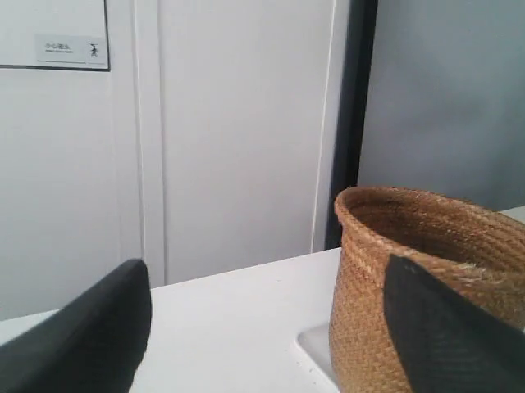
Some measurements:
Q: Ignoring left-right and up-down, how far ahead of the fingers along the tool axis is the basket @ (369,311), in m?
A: 0.26 m
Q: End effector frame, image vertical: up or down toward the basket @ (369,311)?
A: down
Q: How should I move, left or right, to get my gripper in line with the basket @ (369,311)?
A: right
